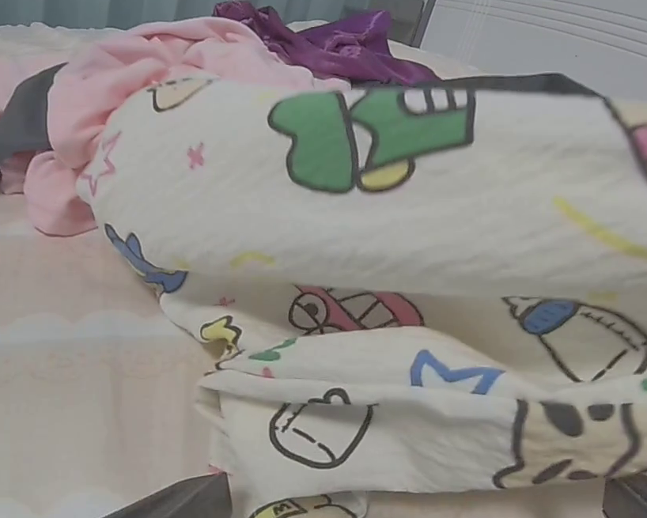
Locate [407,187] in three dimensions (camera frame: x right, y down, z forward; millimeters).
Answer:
(17, -15, 82)

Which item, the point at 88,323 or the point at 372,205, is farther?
the point at 88,323

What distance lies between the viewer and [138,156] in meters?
0.13

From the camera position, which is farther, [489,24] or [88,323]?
[489,24]

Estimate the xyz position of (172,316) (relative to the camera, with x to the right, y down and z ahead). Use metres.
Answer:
(-0.060, 0.022, 0.160)

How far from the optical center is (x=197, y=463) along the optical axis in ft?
0.39

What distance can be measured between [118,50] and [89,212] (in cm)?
11.5

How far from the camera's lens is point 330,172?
0.299 ft

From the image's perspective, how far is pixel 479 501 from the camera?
0.391 ft

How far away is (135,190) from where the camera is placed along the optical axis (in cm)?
13.2

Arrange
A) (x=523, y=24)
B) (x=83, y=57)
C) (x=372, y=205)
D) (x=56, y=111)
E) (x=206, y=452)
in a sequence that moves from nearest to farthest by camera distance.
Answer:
1. (x=372, y=205)
2. (x=206, y=452)
3. (x=56, y=111)
4. (x=83, y=57)
5. (x=523, y=24)

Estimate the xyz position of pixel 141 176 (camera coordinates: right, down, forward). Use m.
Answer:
(-0.060, -0.027, 0.131)

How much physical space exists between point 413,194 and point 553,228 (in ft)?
0.09

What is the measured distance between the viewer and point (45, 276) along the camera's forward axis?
174 millimetres

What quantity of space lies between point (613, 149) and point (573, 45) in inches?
31.16

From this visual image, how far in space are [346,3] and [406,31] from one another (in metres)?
0.35

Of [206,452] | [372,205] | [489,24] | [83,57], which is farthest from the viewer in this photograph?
[489,24]

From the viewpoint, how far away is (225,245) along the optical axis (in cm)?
10.7

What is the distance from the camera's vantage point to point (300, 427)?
102mm

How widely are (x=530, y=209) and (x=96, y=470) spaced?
135 mm

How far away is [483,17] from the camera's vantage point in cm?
85.7

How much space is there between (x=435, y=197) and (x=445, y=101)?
20mm

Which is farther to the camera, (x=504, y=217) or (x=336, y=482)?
(x=336, y=482)
